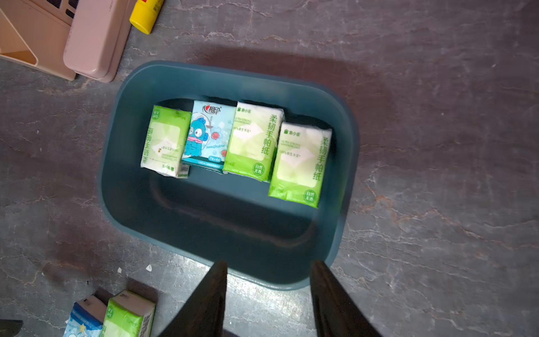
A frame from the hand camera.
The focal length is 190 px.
Input: Approaching the light green pocket tissue pack at <304, 141> to sweep it apart from the blue cartoon pack at <212, 117>: come at it from the right or left, in camera terms?
Output: Left.
Input: Which way, leftward or rightward in the camera's view, must the blue cartoon pack at <212, 117> be slid to knock into the light green pocket tissue pack at <304, 141>?
Output: Rightward.
Input: Would a positive result for the width of the light green pocket tissue pack at <304, 141> minus the width of the dark teal plastic tub at <212, 216> indicate a calculation mistake?
Output: Yes.
